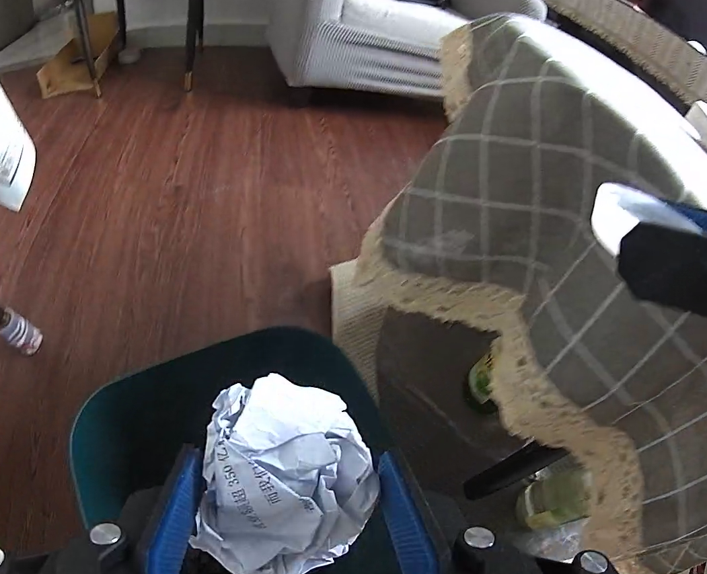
Pixel x=283, y=225 vs the dark green trash bin at pixel x=105, y=402, which is nearer the lens?
dark green trash bin at pixel x=105, y=402
Which has the larger depth value, the crumpled pale-blue paper ball or pixel x=5, y=396?
pixel x=5, y=396
Say whether pixel x=108, y=47 sits closer to the lens than pixel x=338, y=258 does. (Y/N)
N.
